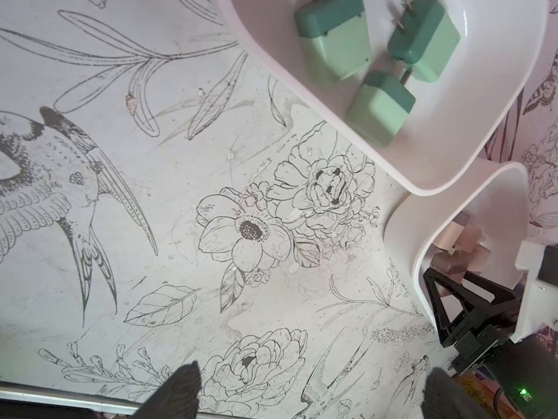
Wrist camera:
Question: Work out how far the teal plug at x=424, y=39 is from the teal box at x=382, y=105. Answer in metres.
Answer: 0.054 metres

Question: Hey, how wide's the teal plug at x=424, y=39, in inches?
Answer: 2.0 inches

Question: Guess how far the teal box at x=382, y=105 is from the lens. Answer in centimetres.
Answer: 23.3 centimetres

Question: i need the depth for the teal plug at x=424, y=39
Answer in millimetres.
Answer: 227 millimetres

